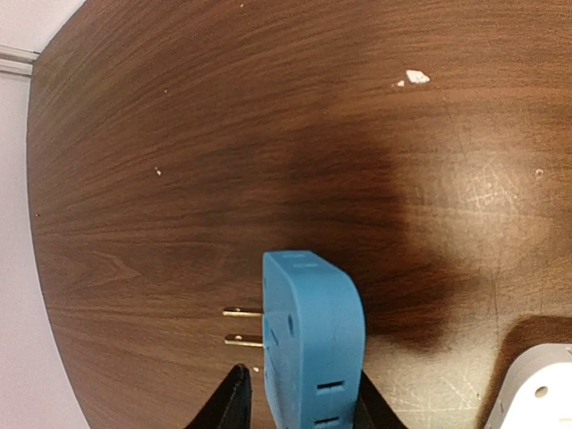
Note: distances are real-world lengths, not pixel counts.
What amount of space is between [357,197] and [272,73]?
63 millimetres

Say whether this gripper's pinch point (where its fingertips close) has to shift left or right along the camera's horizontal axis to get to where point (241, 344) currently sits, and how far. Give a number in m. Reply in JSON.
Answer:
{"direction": "left", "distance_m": 0.026}

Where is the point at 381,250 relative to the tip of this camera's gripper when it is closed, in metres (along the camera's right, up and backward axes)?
(0.031, 0.043, -0.012)

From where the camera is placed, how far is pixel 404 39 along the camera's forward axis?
9.3 centimetres

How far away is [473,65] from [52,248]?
0.33 meters

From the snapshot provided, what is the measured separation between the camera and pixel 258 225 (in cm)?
12.4

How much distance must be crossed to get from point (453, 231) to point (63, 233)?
27.1 centimetres

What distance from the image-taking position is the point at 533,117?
7.8 cm

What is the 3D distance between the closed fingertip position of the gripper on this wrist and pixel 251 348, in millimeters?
45

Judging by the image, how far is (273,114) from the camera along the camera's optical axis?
0.384 ft

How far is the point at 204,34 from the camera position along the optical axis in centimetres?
12.8

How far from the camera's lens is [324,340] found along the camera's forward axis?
0.07 meters

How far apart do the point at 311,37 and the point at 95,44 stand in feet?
0.60

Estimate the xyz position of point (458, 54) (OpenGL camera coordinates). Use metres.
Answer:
(0.060, 0.061, -0.086)

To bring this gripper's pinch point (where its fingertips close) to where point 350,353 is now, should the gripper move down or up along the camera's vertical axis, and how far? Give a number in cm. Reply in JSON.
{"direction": "up", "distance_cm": 2.1}

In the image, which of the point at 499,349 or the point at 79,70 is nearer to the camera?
the point at 499,349

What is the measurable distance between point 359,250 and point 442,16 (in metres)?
0.10

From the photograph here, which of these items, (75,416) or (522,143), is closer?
(522,143)

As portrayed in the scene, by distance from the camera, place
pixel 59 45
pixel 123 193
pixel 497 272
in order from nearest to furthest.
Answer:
1. pixel 497 272
2. pixel 123 193
3. pixel 59 45

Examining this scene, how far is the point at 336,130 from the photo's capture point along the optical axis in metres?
0.11

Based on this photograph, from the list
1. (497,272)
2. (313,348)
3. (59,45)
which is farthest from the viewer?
(59,45)

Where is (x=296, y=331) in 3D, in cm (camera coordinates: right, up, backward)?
(0.1, -2.6, -6.9)

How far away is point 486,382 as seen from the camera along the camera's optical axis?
0.300 feet

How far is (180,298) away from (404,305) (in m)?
0.11

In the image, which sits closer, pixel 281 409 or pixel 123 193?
pixel 281 409

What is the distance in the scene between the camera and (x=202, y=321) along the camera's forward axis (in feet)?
0.47

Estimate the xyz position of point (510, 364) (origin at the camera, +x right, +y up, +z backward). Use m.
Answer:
(0.085, -0.055, -0.088)
